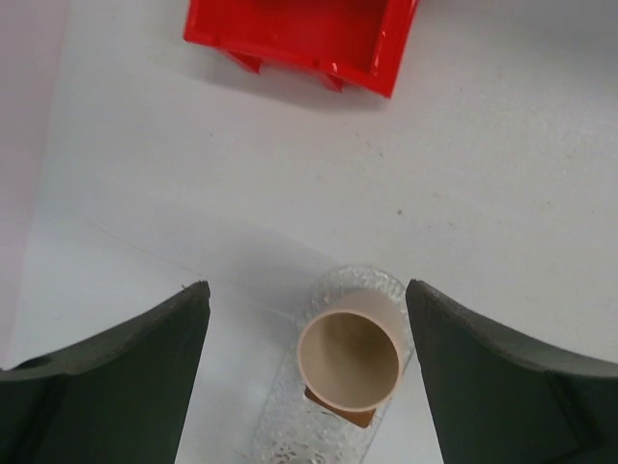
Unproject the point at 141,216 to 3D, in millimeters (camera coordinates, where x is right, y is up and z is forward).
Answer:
(-203, 23, 447)

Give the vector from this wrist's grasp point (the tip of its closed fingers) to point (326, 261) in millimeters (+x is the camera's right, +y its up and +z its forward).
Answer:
(17, -9, 235)

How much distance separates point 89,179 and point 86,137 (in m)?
0.05

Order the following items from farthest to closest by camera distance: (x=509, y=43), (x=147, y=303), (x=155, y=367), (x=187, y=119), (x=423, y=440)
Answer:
(x=147, y=303) > (x=187, y=119) > (x=423, y=440) > (x=509, y=43) > (x=155, y=367)

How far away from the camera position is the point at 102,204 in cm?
46.2

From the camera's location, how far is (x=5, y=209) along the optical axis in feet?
1.53

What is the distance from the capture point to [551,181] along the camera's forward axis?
316 millimetres

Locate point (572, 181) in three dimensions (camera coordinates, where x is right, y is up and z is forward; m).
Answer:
(0.216, 0.045, 0.311)

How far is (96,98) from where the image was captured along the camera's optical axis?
447mm

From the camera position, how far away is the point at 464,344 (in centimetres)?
9.1

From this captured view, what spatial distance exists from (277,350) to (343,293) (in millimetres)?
101

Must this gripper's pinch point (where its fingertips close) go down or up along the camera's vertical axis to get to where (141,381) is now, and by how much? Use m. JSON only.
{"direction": "down", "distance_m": 0.017}

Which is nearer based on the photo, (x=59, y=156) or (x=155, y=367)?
(x=155, y=367)

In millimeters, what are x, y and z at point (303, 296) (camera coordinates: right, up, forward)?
(-9, -64, 396)

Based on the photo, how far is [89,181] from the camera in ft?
1.52

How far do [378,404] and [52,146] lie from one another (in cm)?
49.1

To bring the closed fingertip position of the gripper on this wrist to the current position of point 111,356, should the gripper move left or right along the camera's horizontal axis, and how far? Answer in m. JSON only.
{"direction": "left", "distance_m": 0.039}

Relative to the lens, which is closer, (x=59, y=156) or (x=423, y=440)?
(x=423, y=440)

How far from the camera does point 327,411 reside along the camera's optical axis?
40.0cm

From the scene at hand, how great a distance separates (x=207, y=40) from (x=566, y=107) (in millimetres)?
301

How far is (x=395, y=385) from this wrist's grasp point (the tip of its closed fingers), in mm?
154

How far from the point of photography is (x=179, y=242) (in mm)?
435

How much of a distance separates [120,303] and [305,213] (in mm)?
273

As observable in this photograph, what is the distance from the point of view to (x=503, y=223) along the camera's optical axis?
33.1 centimetres

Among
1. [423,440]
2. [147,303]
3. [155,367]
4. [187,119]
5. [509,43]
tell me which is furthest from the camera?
[147,303]

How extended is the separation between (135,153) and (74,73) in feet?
0.42

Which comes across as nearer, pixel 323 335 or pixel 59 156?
pixel 323 335
